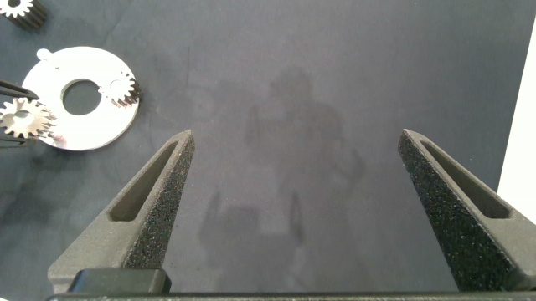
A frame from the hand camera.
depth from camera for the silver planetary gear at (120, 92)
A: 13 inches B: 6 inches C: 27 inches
A
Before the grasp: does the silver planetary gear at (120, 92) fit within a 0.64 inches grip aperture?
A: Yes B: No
B
